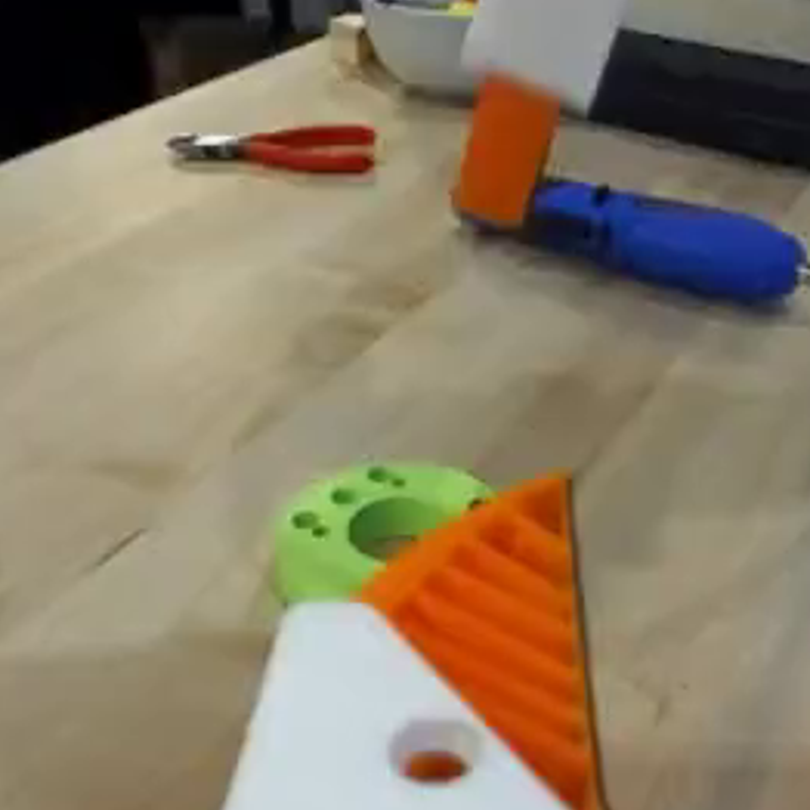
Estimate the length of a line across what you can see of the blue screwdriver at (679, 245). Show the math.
Physical size ≈ 4.4 cm
Edge pixels: (671, 288), (688, 207)
Size in pixels = sqrt((688 - 671)^2 + (288 - 207)^2) = 83 px
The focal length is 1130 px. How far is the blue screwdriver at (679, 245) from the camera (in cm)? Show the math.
Depth = focal length * physical size / size in pixels = 1130 * 4.4 / 83 = 59.9 cm
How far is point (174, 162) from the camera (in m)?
0.73
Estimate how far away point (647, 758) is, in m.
0.36
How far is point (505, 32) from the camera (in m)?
0.29
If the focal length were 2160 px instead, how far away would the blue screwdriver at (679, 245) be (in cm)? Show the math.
Depth = focal length * physical size / size in pixels = 2160 * 4.4 / 83 = 114.5 cm
